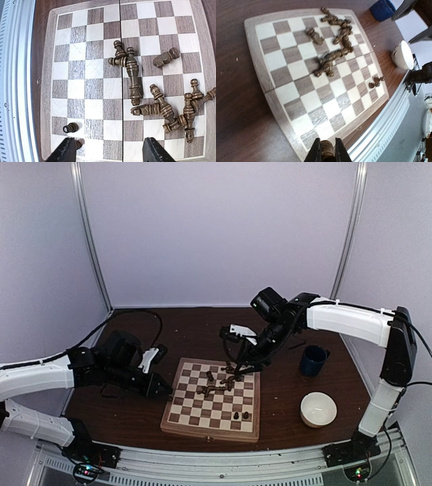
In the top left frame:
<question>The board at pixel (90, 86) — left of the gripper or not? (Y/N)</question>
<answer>Y.</answer>
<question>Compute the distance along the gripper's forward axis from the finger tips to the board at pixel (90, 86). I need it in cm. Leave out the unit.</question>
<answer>13.8</answer>
